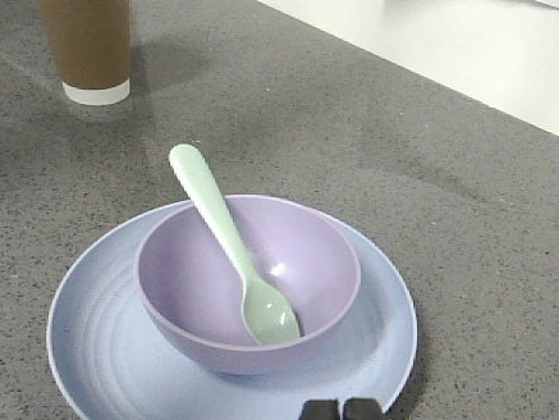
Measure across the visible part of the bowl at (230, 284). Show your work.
Real span: about 12.4 cm
Edges: (138, 284), (358, 284)
Apparent span = 358 - 138 = 220 px
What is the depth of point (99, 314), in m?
0.39
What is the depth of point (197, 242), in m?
0.42
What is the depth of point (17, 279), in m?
0.42
